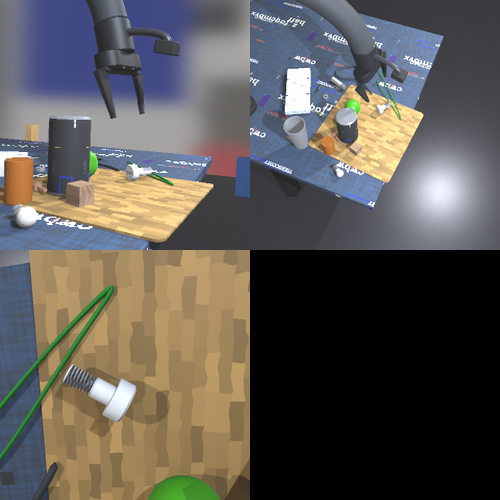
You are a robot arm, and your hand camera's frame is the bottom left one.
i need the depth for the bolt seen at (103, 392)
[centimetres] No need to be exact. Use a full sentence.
The z-distance from the camera to the bolt seen at (103, 392) is 22 centimetres.
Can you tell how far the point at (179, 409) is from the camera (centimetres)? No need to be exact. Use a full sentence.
The estimated depth of the point at (179, 409) from the camera is 24 centimetres.
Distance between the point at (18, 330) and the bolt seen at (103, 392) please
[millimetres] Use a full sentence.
Taking depth into account, the point at (18, 330) and the bolt seen at (103, 392) are 86 millimetres apart.
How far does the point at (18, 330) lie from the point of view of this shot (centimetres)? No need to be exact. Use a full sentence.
The distance from the camera to the point at (18, 330) is 24 centimetres.
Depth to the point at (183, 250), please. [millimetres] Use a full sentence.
Looking through the camera, the point at (183, 250) is about 219 millimetres away.
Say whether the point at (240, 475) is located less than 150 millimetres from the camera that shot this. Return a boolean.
false
